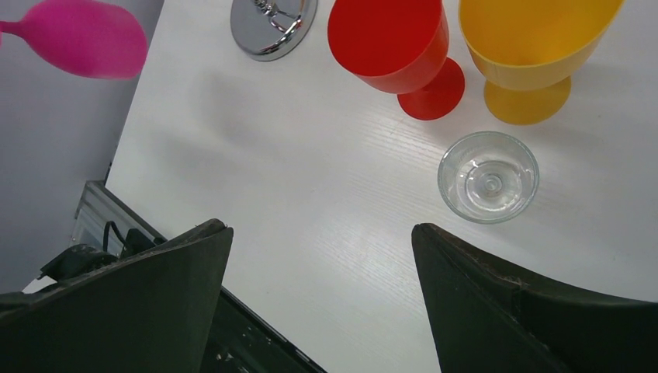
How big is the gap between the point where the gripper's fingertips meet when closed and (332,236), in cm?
27.8

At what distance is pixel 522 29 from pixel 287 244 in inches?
13.76

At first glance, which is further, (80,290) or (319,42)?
(319,42)

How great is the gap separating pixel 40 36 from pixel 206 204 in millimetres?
297

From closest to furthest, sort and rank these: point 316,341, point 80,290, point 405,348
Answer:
1. point 80,290
2. point 405,348
3. point 316,341

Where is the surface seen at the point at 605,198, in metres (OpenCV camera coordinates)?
(0.249, 0.012, 0.295)

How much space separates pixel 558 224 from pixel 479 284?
288mm

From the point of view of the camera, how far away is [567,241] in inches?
12.07

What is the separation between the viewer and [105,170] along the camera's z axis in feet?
2.39

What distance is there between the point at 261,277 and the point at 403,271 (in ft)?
0.68

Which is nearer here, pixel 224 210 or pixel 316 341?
pixel 316 341

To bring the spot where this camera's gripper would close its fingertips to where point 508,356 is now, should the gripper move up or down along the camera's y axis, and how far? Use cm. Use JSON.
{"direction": "down", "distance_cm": 1.9}

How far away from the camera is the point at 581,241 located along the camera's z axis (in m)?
0.30

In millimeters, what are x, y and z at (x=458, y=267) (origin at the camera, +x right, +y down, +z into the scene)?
(39, 24, 98)

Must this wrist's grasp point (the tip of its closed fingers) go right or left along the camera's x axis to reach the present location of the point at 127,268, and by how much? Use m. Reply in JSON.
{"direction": "left", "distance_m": 0.046}

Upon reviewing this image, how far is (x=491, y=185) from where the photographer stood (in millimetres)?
327

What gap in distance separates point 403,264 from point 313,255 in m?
0.12

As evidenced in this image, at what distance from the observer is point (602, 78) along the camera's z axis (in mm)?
302

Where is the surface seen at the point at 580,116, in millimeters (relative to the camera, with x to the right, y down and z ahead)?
(236, -63, 308)

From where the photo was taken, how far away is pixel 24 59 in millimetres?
550

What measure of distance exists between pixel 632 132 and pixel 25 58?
82.7 cm

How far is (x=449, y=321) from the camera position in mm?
106

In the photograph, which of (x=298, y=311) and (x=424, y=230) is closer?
(x=424, y=230)

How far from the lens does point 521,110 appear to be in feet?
1.08

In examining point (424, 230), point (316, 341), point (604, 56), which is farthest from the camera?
point (316, 341)

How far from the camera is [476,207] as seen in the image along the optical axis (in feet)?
1.09

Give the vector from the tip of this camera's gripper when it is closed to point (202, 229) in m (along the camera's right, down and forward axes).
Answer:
(-0.043, -0.002, -0.027)
